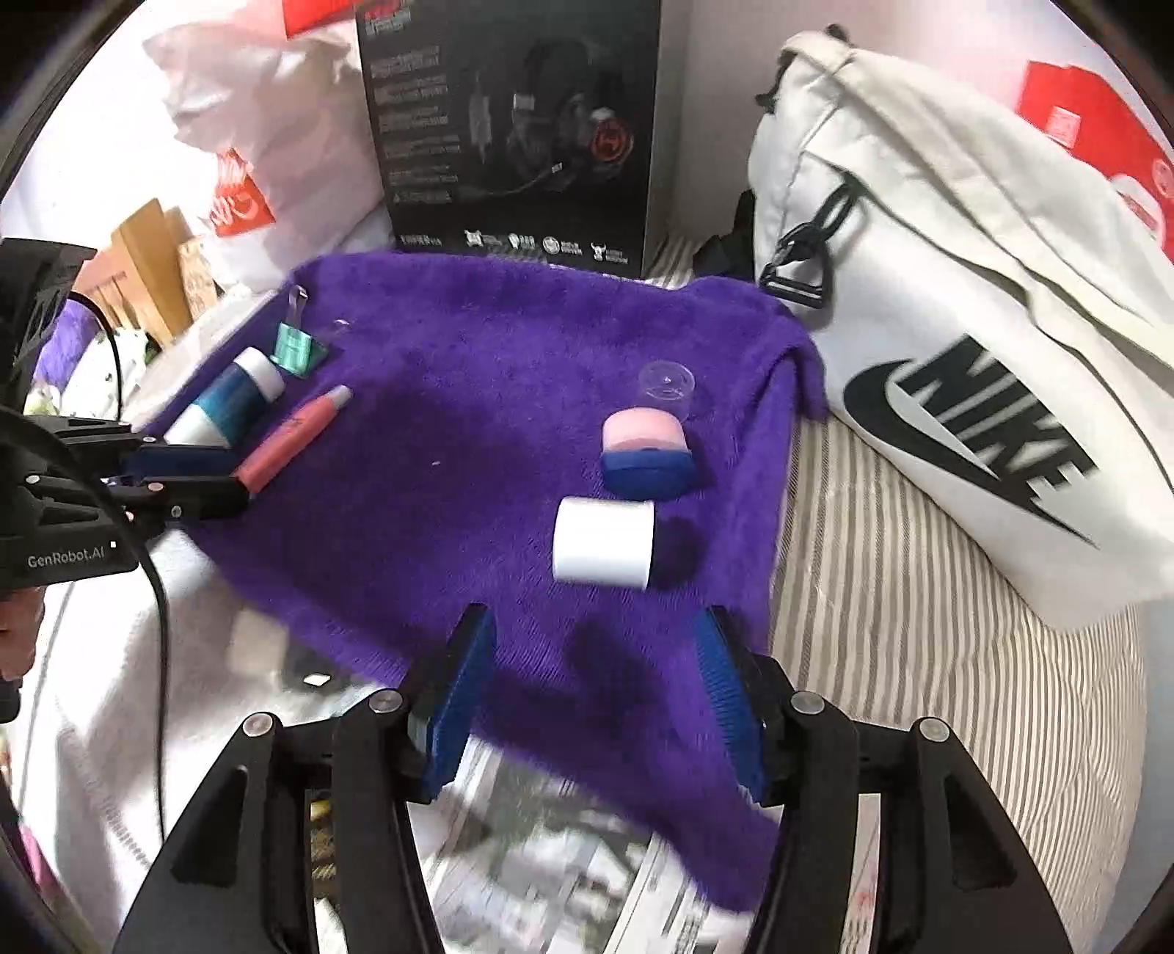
The white cylinder at <601, 538> has a width of 3.2 cm.
From the lens, the white cylinder at <601, 538> is about 14.4 cm away.
